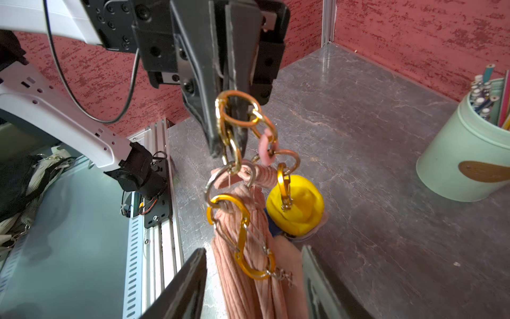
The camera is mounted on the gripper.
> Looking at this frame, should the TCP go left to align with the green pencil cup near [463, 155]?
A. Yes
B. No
B
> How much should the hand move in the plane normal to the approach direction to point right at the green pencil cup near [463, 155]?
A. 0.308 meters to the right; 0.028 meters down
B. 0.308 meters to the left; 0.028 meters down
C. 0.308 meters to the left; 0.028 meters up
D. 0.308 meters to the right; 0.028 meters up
A
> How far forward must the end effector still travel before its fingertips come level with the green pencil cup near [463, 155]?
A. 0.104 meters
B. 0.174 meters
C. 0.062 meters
B
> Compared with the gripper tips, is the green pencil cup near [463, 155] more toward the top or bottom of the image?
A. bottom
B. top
B
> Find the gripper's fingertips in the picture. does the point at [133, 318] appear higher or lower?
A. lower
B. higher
A
